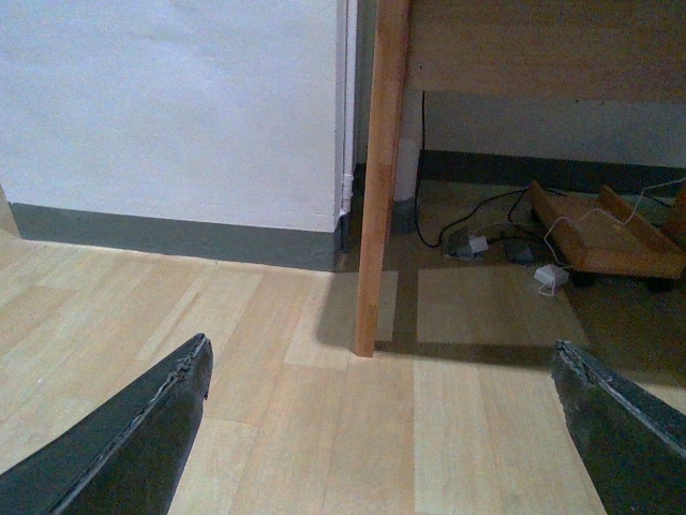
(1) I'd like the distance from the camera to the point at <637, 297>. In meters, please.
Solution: 1.030 metres.
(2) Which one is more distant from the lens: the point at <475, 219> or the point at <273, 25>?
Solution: The point at <475, 219>.
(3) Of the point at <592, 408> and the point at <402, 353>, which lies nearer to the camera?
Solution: The point at <592, 408>.
